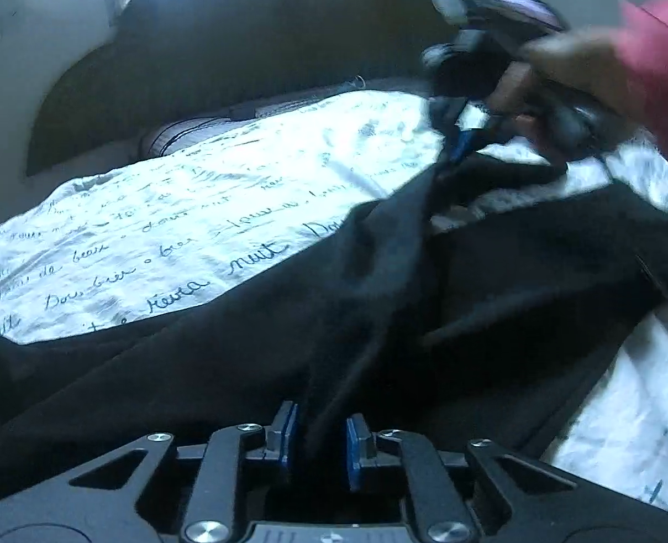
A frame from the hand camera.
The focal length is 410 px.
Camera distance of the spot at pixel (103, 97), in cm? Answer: 104.2 centimeters
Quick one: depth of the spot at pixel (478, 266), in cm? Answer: 21.7 centimeters
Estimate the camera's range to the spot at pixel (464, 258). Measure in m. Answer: 0.224 meters
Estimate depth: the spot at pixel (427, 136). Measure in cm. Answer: 48.8 centimeters
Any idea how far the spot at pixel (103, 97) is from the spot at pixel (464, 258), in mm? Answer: 1253 millimeters
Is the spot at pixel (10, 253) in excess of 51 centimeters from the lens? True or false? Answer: false
